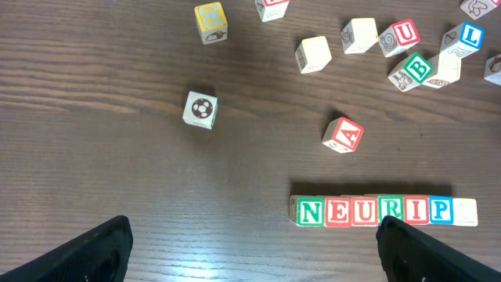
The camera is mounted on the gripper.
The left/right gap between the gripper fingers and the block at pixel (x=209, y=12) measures 47 millimeters to the left.
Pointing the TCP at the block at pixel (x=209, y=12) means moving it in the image up.
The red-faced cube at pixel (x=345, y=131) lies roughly 215 millimeters from the fingertips.
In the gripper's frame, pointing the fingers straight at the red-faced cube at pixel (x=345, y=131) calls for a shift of 103 millimeters to the right and 41 millimeters down.
